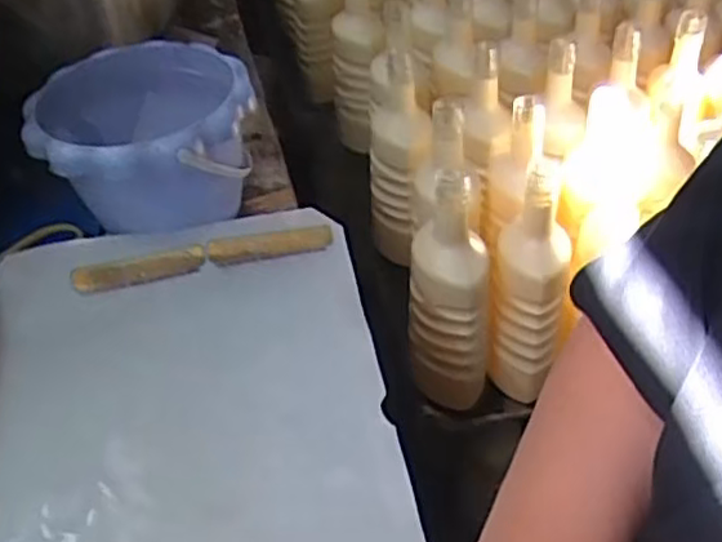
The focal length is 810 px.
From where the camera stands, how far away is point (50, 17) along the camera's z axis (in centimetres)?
70.6

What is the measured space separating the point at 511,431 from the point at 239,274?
34.6cm

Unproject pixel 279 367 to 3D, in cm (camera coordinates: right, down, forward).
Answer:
(-5.4, 6.5, 55.4)

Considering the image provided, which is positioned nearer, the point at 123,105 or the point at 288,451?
the point at 288,451

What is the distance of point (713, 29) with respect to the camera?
3.002 feet

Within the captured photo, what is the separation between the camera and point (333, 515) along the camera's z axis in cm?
46.6

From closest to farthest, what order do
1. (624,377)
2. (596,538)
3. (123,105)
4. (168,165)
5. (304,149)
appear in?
(596,538) < (624,377) < (168,165) < (123,105) < (304,149)

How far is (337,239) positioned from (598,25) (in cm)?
59.8

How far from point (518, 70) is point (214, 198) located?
1.779 ft

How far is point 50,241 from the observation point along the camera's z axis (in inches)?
24.33

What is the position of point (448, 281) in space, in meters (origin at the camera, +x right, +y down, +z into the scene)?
(0.076, 0.010, 0.701)

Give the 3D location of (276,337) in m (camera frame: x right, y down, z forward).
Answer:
(-0.058, 0.046, 0.569)

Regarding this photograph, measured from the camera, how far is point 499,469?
87.5 cm

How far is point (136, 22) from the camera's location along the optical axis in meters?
0.805

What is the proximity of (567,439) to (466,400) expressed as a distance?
17.62 inches

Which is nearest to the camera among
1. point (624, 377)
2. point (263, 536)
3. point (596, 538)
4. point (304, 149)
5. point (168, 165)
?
point (596, 538)

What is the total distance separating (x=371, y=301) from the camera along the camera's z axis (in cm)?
101.1

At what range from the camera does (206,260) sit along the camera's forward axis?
614 millimetres

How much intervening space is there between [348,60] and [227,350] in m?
0.625

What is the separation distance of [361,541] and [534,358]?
35.8 cm

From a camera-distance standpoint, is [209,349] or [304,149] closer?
[209,349]

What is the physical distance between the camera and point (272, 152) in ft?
2.344

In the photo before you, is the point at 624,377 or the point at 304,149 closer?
the point at 624,377
